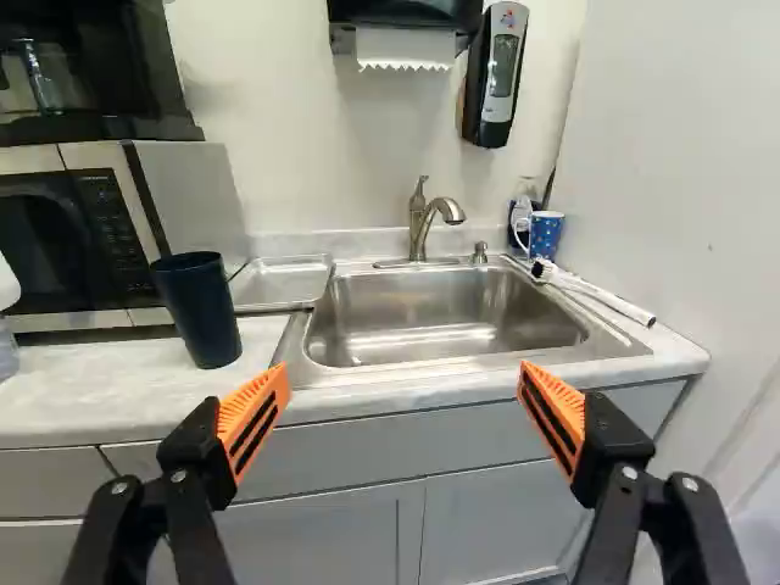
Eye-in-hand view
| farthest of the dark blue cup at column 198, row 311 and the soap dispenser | The soap dispenser |
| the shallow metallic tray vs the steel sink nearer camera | The shallow metallic tray |
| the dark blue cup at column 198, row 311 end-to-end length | 183 mm |
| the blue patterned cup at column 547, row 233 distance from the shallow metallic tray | 733 mm |
